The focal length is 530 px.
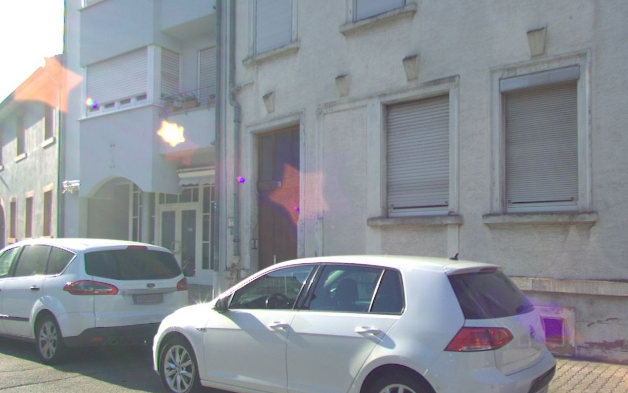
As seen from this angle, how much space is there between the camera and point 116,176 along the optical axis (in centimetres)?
1428

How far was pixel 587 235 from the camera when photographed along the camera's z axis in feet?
20.5

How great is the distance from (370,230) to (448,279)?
469 centimetres

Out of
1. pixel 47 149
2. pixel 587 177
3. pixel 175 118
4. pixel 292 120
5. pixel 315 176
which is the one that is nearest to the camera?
pixel 587 177

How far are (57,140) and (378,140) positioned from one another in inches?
457

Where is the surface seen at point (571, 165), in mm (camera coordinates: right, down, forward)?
(3323, -392, 6614)

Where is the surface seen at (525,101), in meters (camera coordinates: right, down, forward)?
(2.89, -1.26, 7.09)

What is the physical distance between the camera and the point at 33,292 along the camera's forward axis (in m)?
7.29

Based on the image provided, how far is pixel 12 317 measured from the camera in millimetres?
7614

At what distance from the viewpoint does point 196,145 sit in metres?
11.6

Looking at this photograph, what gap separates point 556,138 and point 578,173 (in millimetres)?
541

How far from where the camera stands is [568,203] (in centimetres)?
658

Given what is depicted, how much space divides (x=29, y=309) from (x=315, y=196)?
4538 mm

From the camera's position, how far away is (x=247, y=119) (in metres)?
10.5

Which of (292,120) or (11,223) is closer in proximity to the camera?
(292,120)

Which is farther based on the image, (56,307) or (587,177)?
(56,307)

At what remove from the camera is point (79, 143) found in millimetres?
13892

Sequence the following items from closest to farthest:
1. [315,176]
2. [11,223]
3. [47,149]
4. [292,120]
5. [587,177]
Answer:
1. [587,177]
2. [315,176]
3. [292,120]
4. [47,149]
5. [11,223]

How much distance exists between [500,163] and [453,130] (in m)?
0.86

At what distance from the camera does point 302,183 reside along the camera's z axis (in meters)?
9.44

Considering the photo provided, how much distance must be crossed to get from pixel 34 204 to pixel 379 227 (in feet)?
48.0

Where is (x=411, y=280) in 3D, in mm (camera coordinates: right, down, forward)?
(733, 611, 3873)

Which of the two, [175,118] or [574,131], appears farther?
[175,118]
